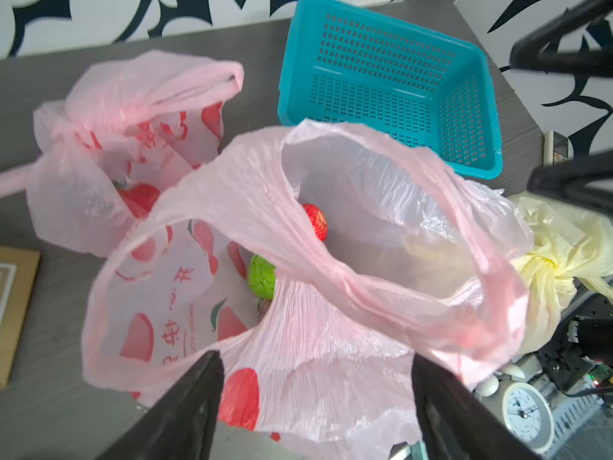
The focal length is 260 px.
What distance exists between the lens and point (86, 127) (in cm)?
25.4

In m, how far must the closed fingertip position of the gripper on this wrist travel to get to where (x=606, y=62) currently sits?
0.238

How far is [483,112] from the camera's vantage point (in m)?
0.431

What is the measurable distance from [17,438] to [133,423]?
0.112 metres

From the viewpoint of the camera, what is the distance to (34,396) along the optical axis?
30.2cm

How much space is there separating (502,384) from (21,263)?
2.076 feet

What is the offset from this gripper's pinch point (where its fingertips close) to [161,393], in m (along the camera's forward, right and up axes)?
(0.038, -0.076, -0.030)

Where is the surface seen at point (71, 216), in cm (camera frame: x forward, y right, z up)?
(26.2, -23.6, 1.3)

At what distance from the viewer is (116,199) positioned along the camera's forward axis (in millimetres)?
267

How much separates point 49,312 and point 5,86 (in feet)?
1.129

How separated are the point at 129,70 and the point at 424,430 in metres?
0.356

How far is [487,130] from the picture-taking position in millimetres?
416

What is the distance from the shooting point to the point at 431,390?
0.263ft

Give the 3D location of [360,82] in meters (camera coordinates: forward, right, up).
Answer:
(0.523, 0.112, 0.287)

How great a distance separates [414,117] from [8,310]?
0.679 metres

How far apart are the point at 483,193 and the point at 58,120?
1.269ft

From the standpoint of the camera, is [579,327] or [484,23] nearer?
[579,327]

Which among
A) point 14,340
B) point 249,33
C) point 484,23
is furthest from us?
point 484,23

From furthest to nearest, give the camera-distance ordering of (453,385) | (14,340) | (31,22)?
(31,22) > (14,340) > (453,385)

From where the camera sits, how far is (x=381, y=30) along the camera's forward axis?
44.7 cm

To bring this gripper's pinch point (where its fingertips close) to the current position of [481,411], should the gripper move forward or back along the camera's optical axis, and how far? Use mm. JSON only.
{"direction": "back", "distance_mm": 30}

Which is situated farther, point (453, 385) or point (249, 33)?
point (249, 33)

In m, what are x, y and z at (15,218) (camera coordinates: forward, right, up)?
(0.347, -0.386, 0.015)

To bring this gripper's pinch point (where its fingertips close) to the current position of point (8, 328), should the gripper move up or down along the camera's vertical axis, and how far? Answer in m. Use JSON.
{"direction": "down", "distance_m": 0.057}

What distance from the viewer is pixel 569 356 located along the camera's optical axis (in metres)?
0.409

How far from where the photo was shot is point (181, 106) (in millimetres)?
258

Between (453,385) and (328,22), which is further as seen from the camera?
(328,22)
